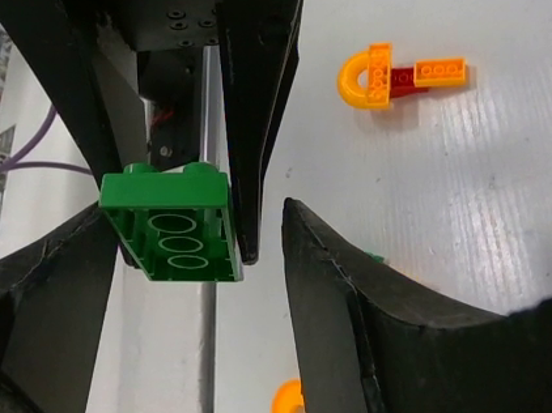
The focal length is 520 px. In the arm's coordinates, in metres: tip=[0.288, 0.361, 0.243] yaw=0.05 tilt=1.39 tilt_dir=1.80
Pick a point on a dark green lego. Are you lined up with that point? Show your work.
Dark green lego: pixel (170, 218)
Going straight down, the gripper lands at: (229, 218)
Offset right in the image ≈ 0.001 m
Offset up in the image ≈ -0.006 m
Image right, in the arm's axes = (cos(yaw), sin(yaw)) = (cos(0.05), sin(0.05)) = (0.999, 0.050)
Image up, in the arm's axes = (-sin(yaw), cos(yaw)) = (-0.050, 0.999)
Move = offset right * image right + offset up * image up = 0.001 * (0.999, 0.050) + (-0.006) * (-0.050, 0.999) = (0.001, -0.006) m
Target = tip + move = (0.288, 0.361) + (0.001, -0.006) = (0.289, 0.355) m
Length of the move = sqrt(0.001^2 + (-0.006)^2) = 0.006 m
Lined up (within 0.02 m)? 0.006 < 0.02, so yes
